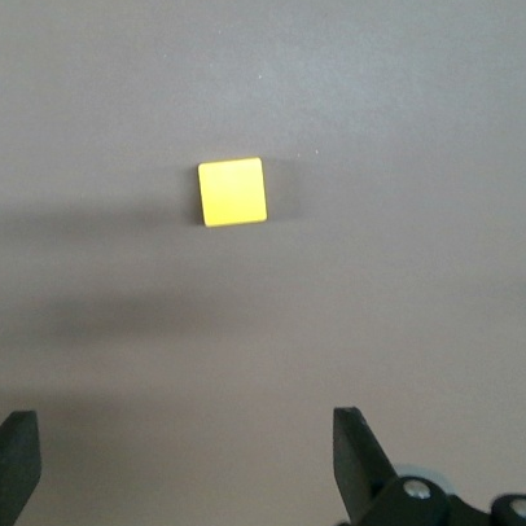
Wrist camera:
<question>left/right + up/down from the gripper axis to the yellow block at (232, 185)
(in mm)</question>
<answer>23 to the right, 72 up</answer>
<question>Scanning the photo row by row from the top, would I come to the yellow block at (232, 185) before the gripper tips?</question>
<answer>yes</answer>
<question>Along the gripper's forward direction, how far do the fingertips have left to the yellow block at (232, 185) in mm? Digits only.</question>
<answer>238</answer>
